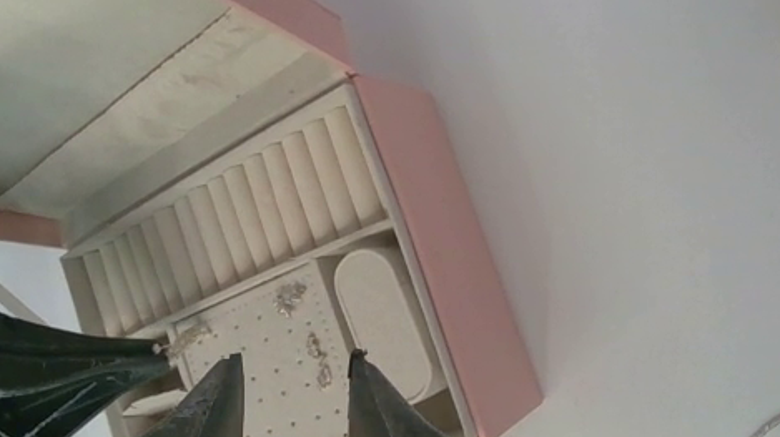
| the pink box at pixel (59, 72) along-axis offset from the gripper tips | 183mm. |
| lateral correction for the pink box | Left. |
